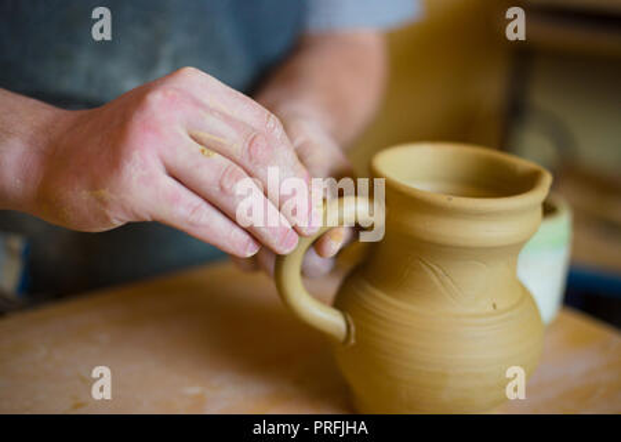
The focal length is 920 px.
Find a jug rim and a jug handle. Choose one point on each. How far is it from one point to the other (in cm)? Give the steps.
Jug rim: at (461, 200), depth ≈ 49.1 cm
Jug handle: at (294, 275), depth ≈ 52.1 cm
Offset across the image ≈ 9.8 cm
Depth offset = 52.1 - 49.1 = 3.0 cm
Straight-line distance = √(offset across the image² + depth offset²) = √(9.8² + 3.0²) = 10.2 cm
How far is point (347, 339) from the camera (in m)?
0.54
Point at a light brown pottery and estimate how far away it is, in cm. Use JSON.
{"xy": [434, 282], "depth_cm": 51.9}
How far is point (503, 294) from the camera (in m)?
0.53
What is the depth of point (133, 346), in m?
0.62
